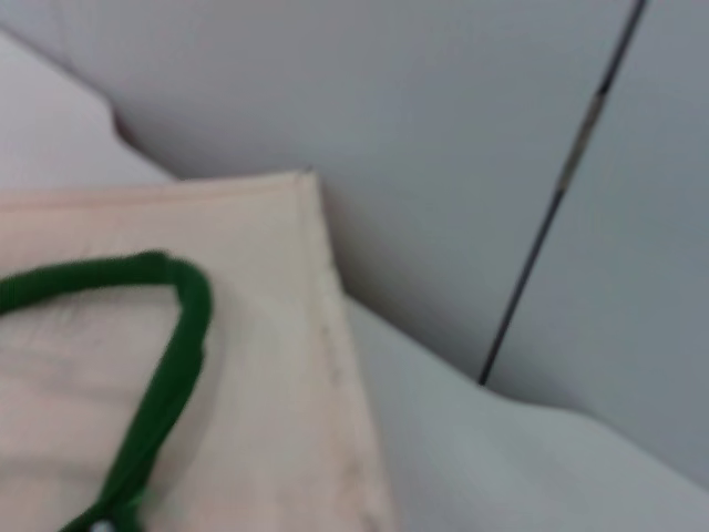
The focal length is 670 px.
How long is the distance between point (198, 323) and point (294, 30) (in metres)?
0.157

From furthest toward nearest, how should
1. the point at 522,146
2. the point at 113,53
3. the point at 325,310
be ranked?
the point at 113,53
the point at 325,310
the point at 522,146

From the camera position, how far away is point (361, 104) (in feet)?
1.122

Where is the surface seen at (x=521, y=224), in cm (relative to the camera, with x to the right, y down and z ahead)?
(7.5, -2.0, 31.5)

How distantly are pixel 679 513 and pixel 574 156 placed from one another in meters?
0.171

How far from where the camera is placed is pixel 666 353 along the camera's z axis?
30.1cm

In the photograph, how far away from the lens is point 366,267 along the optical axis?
40.4cm

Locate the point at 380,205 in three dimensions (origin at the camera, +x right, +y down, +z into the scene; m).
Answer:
(0.010, -0.034, 0.369)

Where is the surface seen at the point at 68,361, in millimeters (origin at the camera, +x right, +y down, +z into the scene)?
(-142, 45, 326)

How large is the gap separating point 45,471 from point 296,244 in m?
0.171

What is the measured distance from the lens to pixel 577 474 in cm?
31.9

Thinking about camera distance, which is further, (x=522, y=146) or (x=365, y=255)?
(x=365, y=255)

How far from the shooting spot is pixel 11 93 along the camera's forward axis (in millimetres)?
485

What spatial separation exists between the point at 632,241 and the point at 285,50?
0.200 metres

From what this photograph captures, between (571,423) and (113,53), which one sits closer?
(571,423)

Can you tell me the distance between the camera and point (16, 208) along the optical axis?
392 mm

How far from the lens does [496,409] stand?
0.341 meters

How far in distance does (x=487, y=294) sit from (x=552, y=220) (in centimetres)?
6.3

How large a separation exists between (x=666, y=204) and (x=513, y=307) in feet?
0.325

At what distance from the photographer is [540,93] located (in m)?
0.277

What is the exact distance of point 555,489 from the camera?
313mm

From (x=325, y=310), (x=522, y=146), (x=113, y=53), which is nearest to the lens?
(x=522, y=146)
